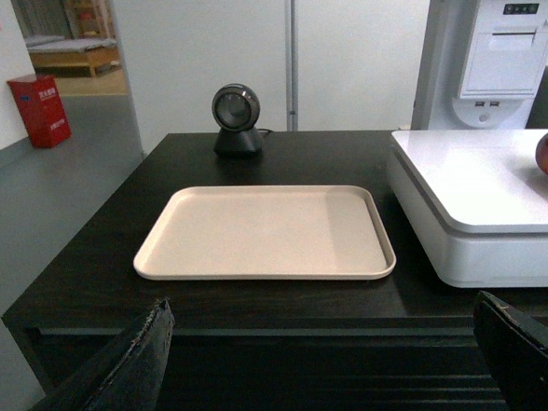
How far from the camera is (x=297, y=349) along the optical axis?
1.188 feet

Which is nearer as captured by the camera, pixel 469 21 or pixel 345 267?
pixel 345 267

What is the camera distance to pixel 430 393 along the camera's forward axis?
383 mm

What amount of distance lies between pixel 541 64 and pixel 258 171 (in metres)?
0.480

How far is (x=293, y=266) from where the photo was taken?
0.428 m

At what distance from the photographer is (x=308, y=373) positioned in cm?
37.4

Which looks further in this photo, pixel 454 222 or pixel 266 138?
pixel 266 138

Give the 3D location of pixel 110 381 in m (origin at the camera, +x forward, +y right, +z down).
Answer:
(0.072, -0.032, 0.034)

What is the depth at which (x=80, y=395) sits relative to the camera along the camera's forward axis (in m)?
0.069

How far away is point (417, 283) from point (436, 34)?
0.429 meters

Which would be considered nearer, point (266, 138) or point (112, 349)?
point (112, 349)

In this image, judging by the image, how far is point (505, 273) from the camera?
0.347 m

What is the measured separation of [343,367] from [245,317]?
0.112m

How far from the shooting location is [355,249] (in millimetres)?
450

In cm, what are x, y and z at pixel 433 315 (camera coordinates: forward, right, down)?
(35.2, 15.6, 10.7)

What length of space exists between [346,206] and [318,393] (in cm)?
26.0

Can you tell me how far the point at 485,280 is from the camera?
350mm
